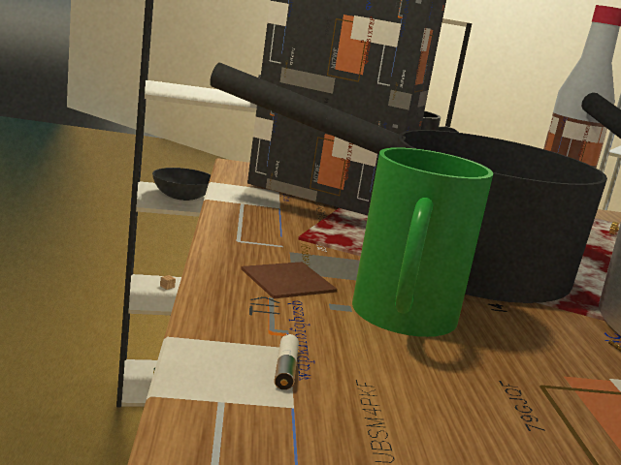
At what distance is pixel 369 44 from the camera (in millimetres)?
639

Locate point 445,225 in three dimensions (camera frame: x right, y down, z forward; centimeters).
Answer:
(8.3, -0.4, 42.5)

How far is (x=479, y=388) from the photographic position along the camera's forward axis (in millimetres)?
395

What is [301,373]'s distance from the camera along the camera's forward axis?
38.4 cm

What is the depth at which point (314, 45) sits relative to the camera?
0.66 meters

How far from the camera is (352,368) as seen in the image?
0.40 meters

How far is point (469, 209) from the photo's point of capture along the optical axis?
427 millimetres

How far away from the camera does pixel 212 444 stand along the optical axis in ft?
1.03

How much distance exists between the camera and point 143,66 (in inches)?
64.18

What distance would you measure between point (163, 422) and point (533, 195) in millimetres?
302

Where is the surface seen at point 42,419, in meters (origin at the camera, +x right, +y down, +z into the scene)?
(-0.684, 0.479, 1.824)

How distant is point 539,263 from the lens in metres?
0.51

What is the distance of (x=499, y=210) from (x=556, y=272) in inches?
2.92

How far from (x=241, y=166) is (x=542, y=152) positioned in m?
0.34

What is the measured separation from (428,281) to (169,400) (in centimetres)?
17.7

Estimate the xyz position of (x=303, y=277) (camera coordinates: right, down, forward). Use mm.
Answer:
(-5, 33, 508)
